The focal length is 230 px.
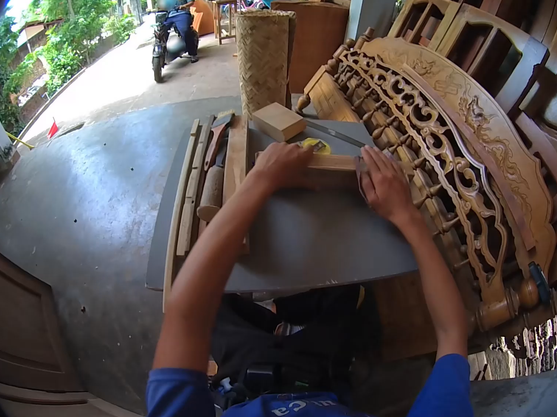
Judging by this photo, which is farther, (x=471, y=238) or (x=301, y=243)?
(x=471, y=238)

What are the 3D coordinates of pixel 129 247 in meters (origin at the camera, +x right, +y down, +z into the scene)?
(-0.666, 0.172, 0.841)

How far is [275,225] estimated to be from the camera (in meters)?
0.363

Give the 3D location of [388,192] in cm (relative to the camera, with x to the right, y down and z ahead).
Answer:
(17.4, -2.6, 33.1)

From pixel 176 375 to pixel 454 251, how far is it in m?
0.667

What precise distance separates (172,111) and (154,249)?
1.504 meters

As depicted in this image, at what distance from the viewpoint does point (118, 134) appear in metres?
1.318

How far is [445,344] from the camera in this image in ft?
0.690

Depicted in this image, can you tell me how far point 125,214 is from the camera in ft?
3.065

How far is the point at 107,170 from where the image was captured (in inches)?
43.46

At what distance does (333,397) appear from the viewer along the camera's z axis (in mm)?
271

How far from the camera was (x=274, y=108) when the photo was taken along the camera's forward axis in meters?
0.488

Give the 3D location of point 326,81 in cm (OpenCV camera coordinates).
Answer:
(25.4, -70.1, 109.1)

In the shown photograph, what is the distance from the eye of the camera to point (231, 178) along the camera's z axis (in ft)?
1.217

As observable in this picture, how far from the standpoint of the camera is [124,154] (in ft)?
3.903

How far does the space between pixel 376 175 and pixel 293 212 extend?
0.151 meters

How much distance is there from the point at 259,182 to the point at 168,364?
240 mm

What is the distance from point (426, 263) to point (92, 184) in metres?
1.580

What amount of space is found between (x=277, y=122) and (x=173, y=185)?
25.2 centimetres
